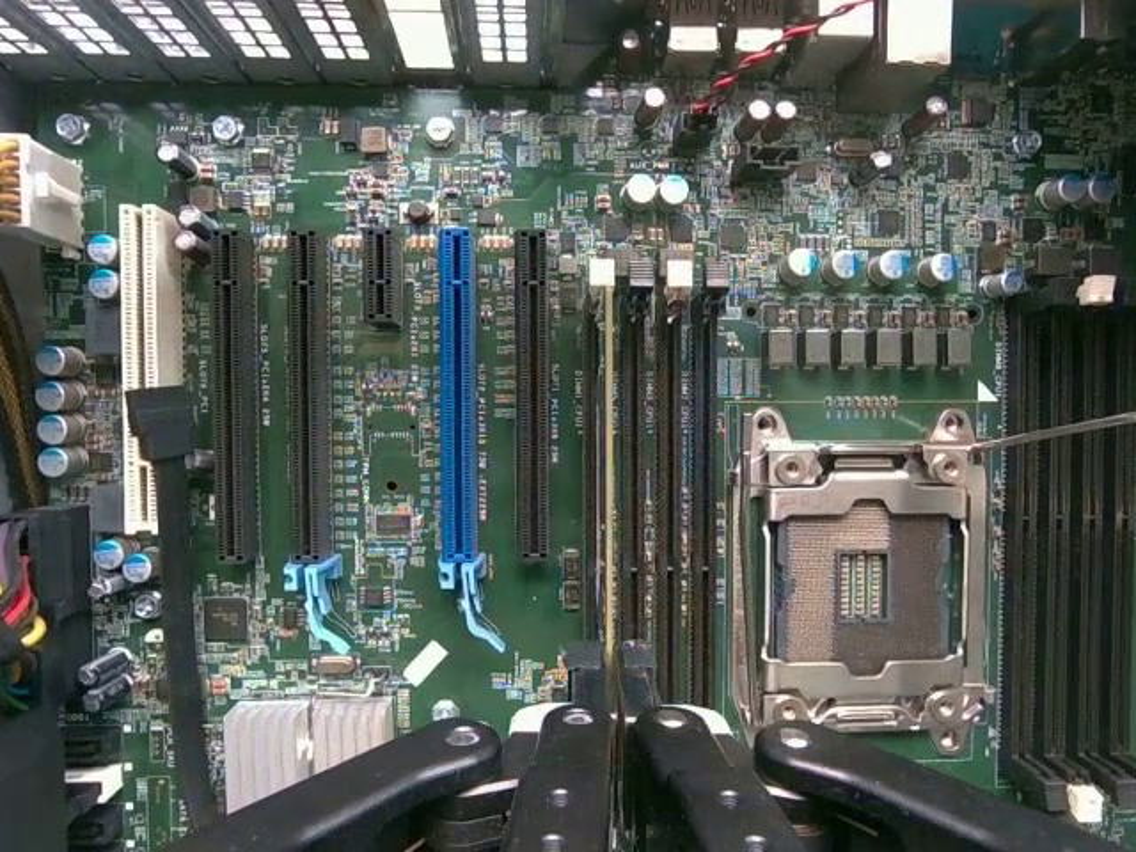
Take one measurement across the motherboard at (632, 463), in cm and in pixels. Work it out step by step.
True size ≈ 27.4 cm
Edge pixels: (44, 470), (1013, 460)
Size in pixels = √((1013 - 44)² + (470 - 460)²) = 969 px
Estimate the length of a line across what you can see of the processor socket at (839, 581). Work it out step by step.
True size ≈ 7.7 cm
Edge pixels: (730, 581), (984, 581)
Size in pixels = 984 - 730 = 254 px
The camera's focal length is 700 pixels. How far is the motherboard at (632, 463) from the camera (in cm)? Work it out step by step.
Distance = focal length · true size / size in pixels = 700 · 27.4 / 969 = 19.8 cm
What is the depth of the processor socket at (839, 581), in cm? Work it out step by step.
Distance = focal length · true size / size in pixels = 700 · 7.7 / 254 = 21.2 cm
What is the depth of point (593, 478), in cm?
19.9
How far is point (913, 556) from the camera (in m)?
0.203
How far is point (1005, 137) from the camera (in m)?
0.205
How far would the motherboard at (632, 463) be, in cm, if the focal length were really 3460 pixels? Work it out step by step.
Distance = focal length · true size / size in pixels = 3460 · 27.4 / 969 = 97.8 cm
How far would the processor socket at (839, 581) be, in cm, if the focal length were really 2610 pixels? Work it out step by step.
Distance = focal length · true size / size in pixels = 2610 · 7.7 / 254 = 79.1 cm
